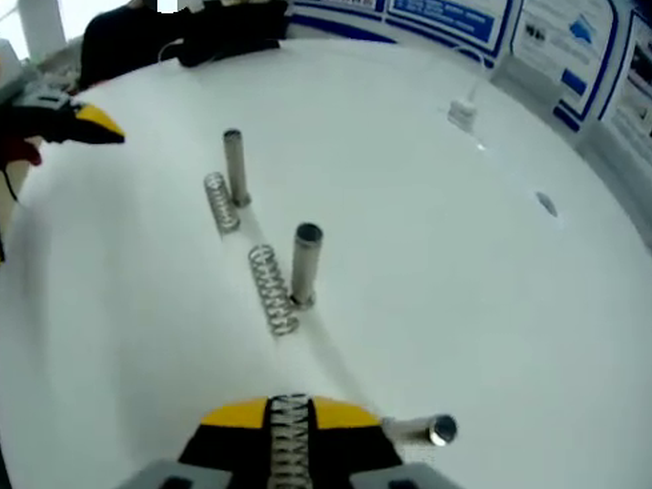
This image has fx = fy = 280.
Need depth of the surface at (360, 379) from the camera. roughly 13 cm
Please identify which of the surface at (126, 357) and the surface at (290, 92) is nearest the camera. the surface at (126, 357)
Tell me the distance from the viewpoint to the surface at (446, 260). roughly 19 cm
